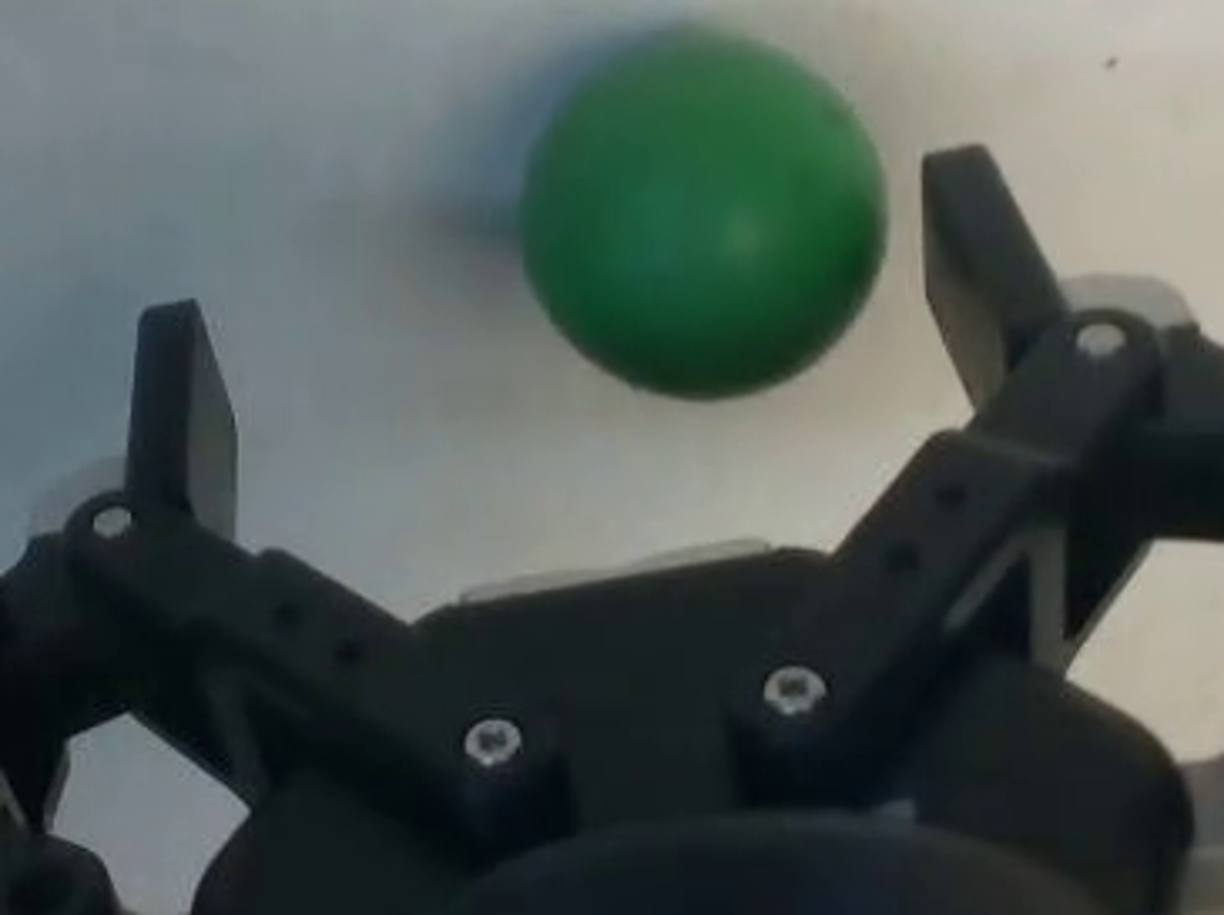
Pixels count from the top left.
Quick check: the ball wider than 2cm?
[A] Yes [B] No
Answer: [A]
